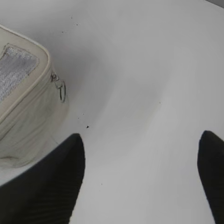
[INFO] the bag at column 22, row 107 offset left or right (cm; use signs: + is right): -12
[INFO] TCP to the bag at column 22, row 107 along tool axis (cm): 11
